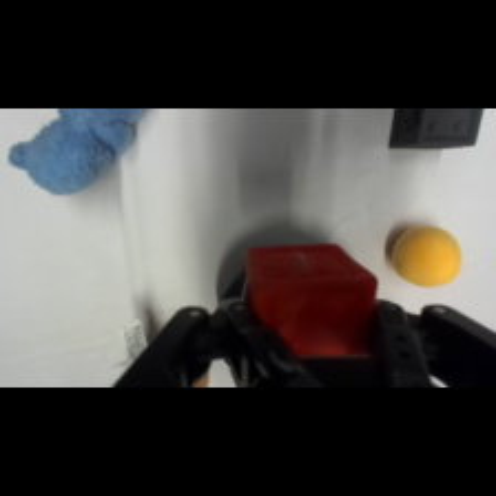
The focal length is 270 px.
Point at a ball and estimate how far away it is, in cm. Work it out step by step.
Pixel: (426, 253)
Opposite edges: (420, 283), (433, 229)
Size in pixels = √((433 - 420)² + (283 - 229)²) = 56 px
Actual size ≈ 5.9 cm
Distance from the camera = focal length × actual size / size in pixels = 270 × 5.9 / 56 = 28.4 cm
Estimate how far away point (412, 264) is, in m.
0.29
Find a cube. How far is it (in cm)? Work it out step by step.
Pixel: (308, 302)
Opposite edges: (250, 303), (376, 298)
Size in pixels = √((376 - 250)² + (303 - 298)²) = 126 px
Actual size ≈ 6.0 cm
Distance from the camera = focal length × actual size / size in pixels = 270 × 6.0 / 126 = 12.9 cm
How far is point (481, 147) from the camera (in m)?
0.30
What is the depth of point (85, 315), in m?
0.34
